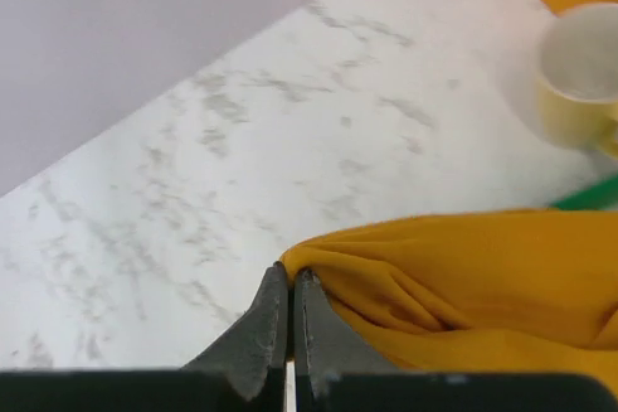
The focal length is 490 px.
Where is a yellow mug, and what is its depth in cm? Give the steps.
Location: (606, 52)
Opposite edges: (593, 145), (609, 3)
Span in pixels = √((609 - 593)² + (145 - 3)²) = 143 px
True span ≈ 10.5 cm
Depth = focal length · true span / span in pixels = 490 · 10.5 / 143 = 36.0 cm
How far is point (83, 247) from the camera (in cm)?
60.1
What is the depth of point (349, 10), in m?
0.561
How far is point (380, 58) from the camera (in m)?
0.526
